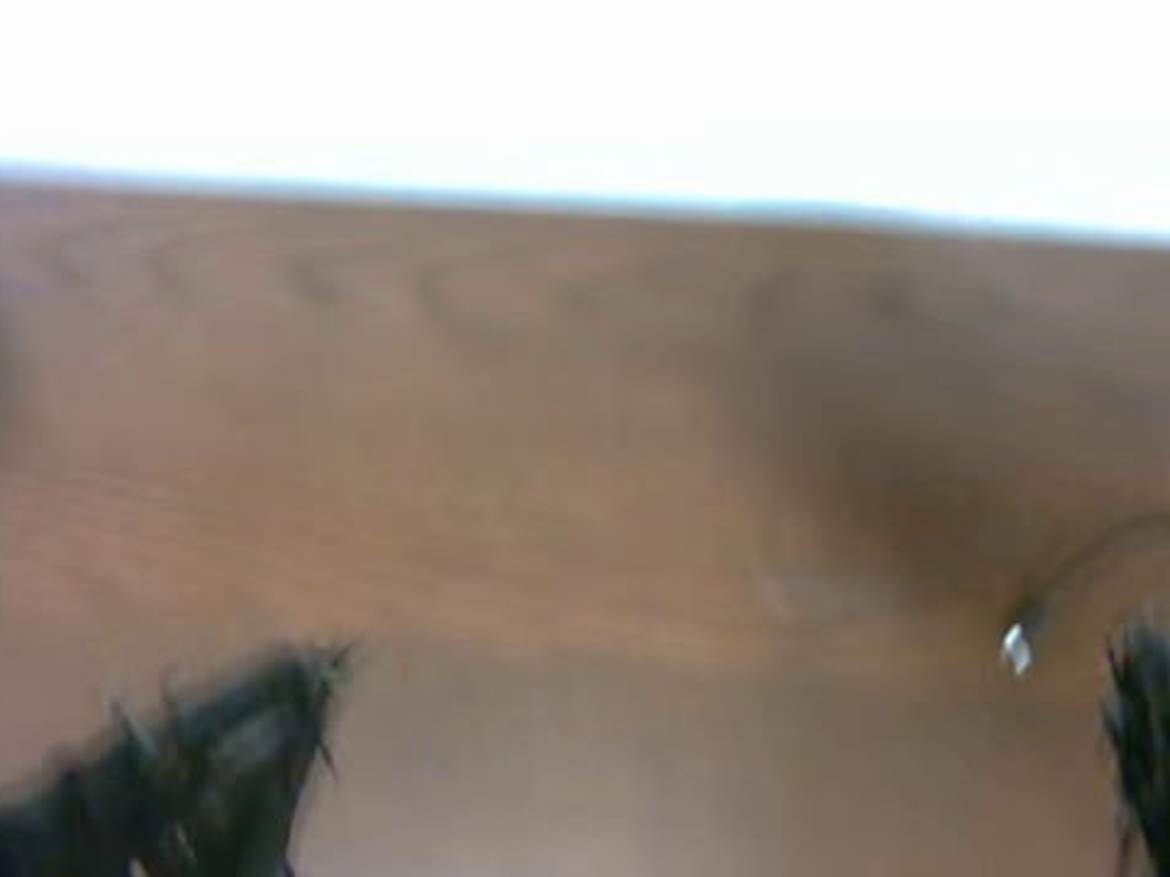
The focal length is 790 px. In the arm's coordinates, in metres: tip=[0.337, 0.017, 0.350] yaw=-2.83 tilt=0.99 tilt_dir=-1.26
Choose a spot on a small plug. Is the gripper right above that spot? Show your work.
Small plug: pixel (1015, 646)
Spot straight below the gripper: below the image
Error right in the image ≈ 0.181 m
Error up in the image ≈ 0.119 m
Image right, in the arm's axes = (cos(yaw), sin(yaw)) = (cos(-2.83), sin(-2.83)) = (-0.952, -0.307)
Image up, in the arm's axes = (-sin(yaw), cos(yaw)) = (0.307, -0.952)
Move = error right · image right + error up · image up = 0.181 · (-0.952, -0.307) + 0.119 · (0.307, -0.952) = (-0.136, -0.169) m
Target = tip + move = (0.337, 0.017) + (-0.136, -0.169) = (0.201, -0.152) m
Distance to move = √((-0.136)² + (-0.169)²) = 0.217 m
Lined up (within 0.02 m)? 0.217 ≥ 0.02, so no
